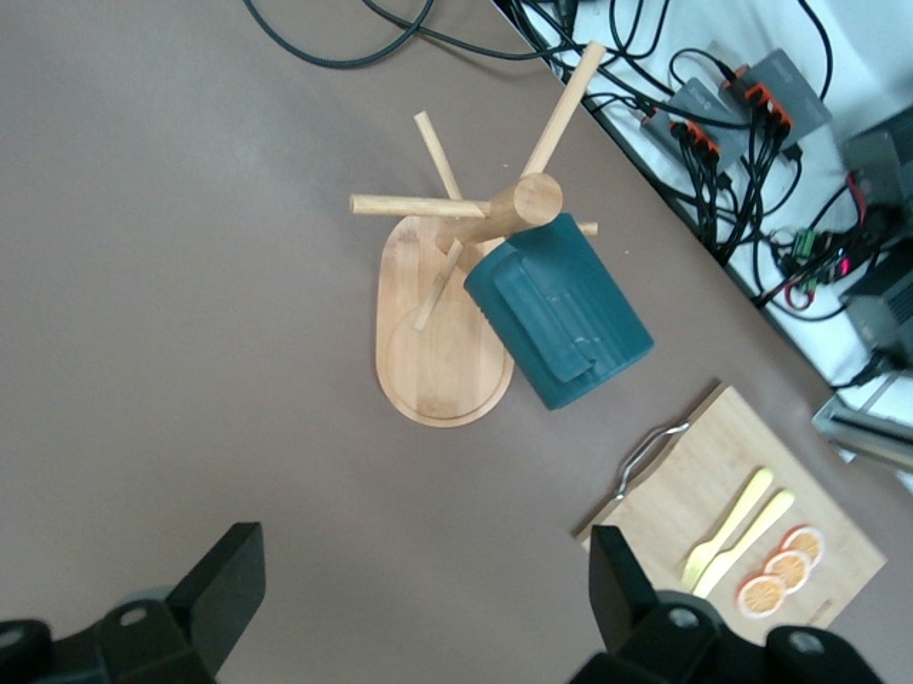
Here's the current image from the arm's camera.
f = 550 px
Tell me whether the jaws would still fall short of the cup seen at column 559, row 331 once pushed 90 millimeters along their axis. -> Yes.
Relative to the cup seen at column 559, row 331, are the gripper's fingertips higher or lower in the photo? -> Lower.
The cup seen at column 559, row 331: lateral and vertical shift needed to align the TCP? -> 64 millimeters to the right, 59 millimeters up.
